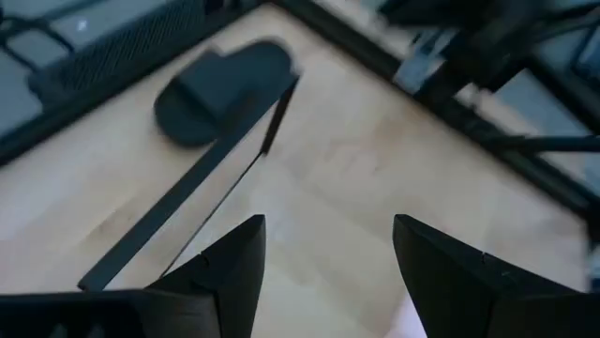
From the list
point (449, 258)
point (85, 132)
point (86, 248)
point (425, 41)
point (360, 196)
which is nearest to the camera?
point (449, 258)

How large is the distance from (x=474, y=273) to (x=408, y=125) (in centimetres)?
50.7

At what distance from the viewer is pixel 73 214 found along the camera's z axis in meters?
0.30

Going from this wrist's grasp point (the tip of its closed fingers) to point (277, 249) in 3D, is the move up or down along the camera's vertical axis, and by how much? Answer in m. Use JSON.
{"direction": "down", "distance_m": 0.059}

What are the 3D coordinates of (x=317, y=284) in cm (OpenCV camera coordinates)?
(1.5, 11.2, 30.3)

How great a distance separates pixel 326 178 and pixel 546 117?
2.068 ft

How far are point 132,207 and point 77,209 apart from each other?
0.05m

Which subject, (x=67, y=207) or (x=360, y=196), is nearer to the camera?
(x=67, y=207)

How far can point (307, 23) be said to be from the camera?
575mm

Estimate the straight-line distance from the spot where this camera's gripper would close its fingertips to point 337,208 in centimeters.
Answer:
30.1

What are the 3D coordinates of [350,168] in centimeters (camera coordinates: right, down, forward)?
(7.0, -0.5, 44.8)

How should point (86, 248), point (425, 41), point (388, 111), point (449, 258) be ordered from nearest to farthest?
point (449, 258) → point (86, 248) → point (388, 111) → point (425, 41)

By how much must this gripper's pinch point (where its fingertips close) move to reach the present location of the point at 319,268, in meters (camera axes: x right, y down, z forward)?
(0.007, 0.079, 0.202)

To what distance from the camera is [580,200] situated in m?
0.56

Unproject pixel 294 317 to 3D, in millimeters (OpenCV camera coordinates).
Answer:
(-7, 135, 281)

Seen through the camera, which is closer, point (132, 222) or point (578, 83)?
point (132, 222)

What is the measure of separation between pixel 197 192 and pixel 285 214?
0.365 ft

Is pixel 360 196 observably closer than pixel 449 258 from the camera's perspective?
No

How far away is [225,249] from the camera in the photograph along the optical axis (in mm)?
77

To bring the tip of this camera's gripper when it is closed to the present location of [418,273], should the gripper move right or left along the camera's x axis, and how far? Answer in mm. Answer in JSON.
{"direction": "right", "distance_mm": 23}

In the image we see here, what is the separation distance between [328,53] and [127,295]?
583 millimetres

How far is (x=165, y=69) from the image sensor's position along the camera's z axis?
42.6cm

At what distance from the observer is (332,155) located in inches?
17.71

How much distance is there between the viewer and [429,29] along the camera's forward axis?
279mm

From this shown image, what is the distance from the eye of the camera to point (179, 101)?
37.5 centimetres

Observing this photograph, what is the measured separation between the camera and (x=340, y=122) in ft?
1.60

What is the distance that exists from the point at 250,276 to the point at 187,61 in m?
0.44
